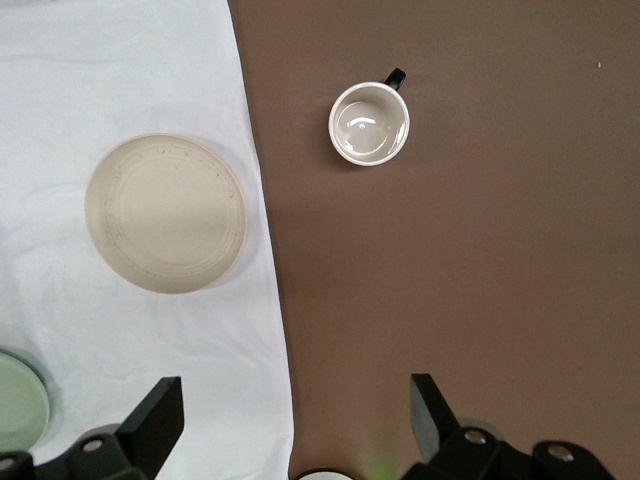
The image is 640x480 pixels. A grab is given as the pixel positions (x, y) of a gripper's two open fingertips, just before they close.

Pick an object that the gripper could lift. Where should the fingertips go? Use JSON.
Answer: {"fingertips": [[363, 143], [395, 175]]}

